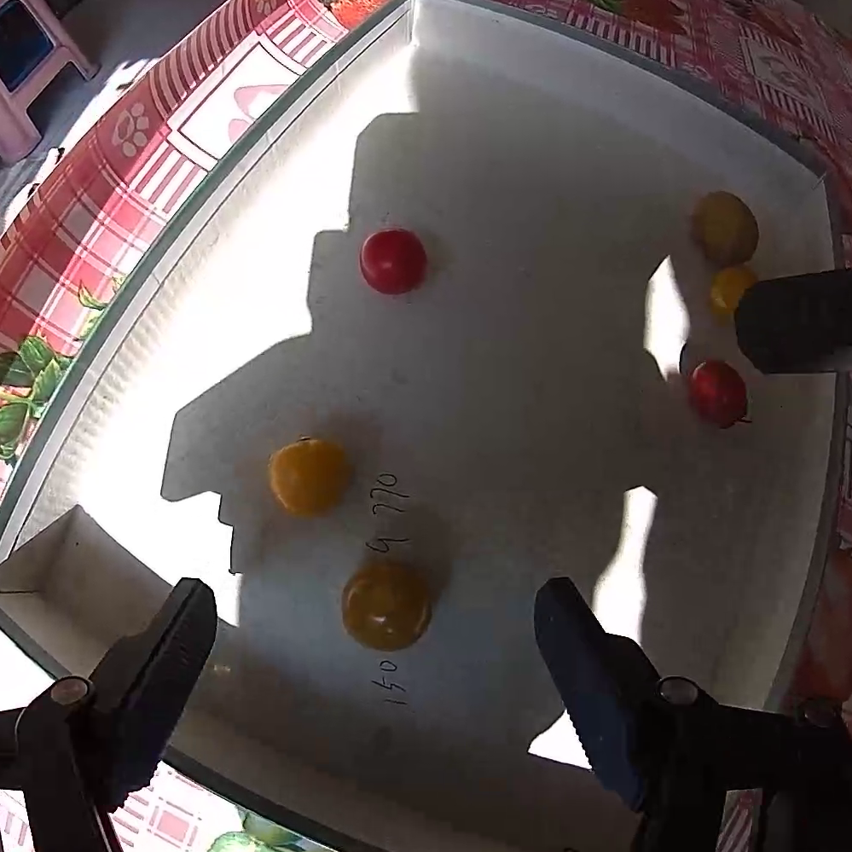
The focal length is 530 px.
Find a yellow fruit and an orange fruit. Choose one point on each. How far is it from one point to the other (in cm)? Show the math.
Yellow fruit: at (310, 473), depth ≈ 13.1 cm
Orange fruit: at (386, 600), depth ≈ 12.1 cm
Gap across the image ≈ 3.5 cm
Depth gap = 13.1 − 12.1 = 1.0 cm
Distance = √(gap across the image² + depth gap²) = √(3.5² + 1.0²) = 3.6 cm
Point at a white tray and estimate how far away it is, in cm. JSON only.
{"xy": [547, 165], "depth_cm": 17.8}
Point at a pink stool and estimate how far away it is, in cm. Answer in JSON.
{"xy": [2, 123], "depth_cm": 84.8}
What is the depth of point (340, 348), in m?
0.156
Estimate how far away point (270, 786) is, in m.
0.106
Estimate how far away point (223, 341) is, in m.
0.158
